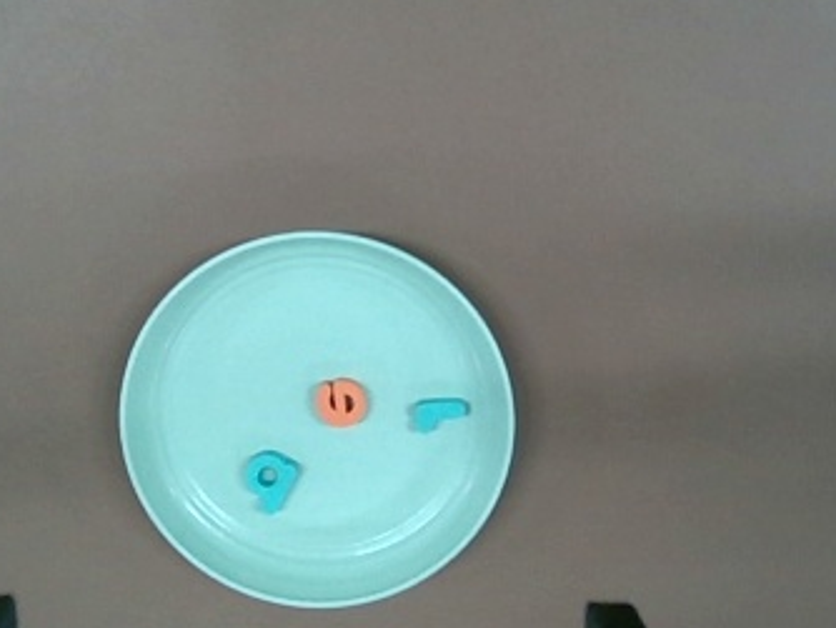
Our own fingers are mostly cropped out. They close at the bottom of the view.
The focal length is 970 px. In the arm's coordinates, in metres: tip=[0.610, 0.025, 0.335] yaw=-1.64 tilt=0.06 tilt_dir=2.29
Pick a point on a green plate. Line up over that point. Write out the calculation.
Green plate: pixel (281, 316)
Going straight down, the gripper lands at: (375, 284)
Gap right in the image ≈ -0.048 m
Gap up in the image ≈ -0.016 m
Image right, in the arm's axes = (cos(yaw), sin(yaw)) = (cos(-1.64), sin(-1.64)) = (-0.069, -0.998)
Image up, in the arm's axes = (-sin(yaw), cos(yaw)) = (0.998, -0.069)
Move = gap right × image right + gap up × image up = -0.048 × (-0.069, -0.998) + (-0.016) × (0.998, -0.069) = (-0.013, 0.049) m
Target = tip + move = (0.610, 0.025) + (-0.013, 0.049) = (0.597, 0.074) m
Length of the move = √((-0.013)² + 0.049²) = 0.051 m
Lined up before moving (within 0.02 m)? 0.051 ≥ 0.02, so no
